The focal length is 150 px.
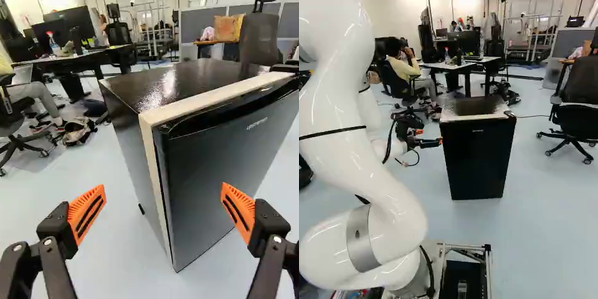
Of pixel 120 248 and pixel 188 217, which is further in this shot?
pixel 120 248

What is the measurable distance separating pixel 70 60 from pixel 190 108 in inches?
63.61

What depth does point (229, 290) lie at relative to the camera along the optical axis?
0.58 meters

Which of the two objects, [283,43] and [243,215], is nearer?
[243,215]

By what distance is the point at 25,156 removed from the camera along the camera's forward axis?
67.77 inches

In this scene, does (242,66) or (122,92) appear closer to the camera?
(122,92)

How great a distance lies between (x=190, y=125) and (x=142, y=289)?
801 millimetres

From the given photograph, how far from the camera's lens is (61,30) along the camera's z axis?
1762mm

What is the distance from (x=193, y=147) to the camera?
0.25 m

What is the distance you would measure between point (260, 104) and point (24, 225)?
1.43 metres

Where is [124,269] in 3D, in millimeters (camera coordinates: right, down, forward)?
(-123, 600, 729)

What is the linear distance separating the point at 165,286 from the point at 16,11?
22.982ft

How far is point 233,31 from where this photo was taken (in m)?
2.20

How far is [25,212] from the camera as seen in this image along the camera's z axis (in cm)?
112.3

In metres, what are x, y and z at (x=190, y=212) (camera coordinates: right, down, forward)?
(0.109, 0.168, 0.383)

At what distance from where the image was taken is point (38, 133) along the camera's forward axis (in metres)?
1.94

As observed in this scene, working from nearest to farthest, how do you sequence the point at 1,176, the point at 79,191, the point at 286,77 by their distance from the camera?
1. the point at 286,77
2. the point at 79,191
3. the point at 1,176

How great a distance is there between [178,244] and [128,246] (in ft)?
1.50

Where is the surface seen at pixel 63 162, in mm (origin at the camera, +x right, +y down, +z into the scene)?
(-842, 129, 1540)

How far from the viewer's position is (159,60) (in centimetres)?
534.2

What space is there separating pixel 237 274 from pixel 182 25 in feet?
11.91

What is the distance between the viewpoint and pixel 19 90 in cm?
137.4

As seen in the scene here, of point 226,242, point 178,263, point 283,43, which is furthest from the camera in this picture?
point 283,43
